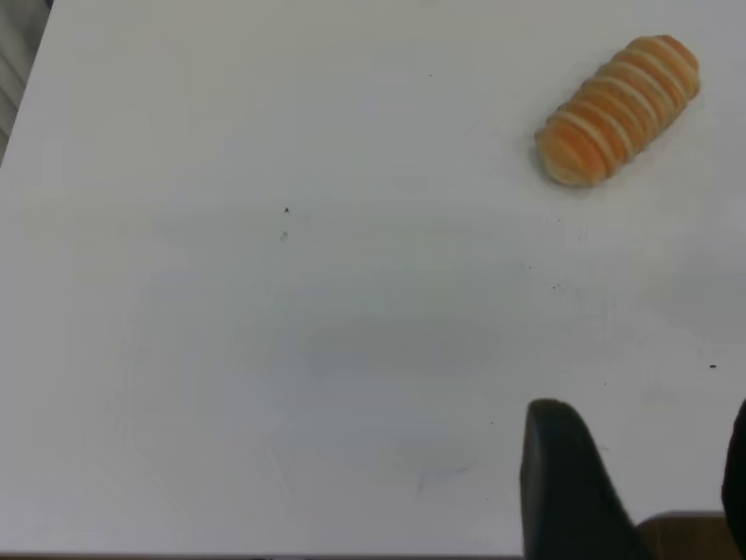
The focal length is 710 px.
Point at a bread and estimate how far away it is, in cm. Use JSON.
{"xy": [638, 92], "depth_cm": 49.5}
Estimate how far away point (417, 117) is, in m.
0.54
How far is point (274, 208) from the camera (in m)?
0.51
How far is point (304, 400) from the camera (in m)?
0.44
